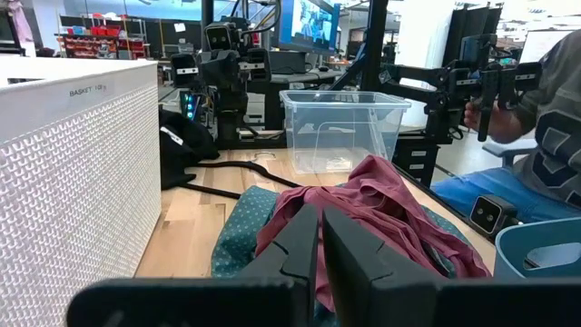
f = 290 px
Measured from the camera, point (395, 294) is 49 mm away.
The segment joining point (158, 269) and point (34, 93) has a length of 238 mm.
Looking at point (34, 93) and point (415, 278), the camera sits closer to point (415, 278).
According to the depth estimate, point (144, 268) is 332 mm from the camera.
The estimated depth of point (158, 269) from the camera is 331 mm.
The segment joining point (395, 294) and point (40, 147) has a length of 189 mm.
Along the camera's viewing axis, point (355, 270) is 69 mm out.
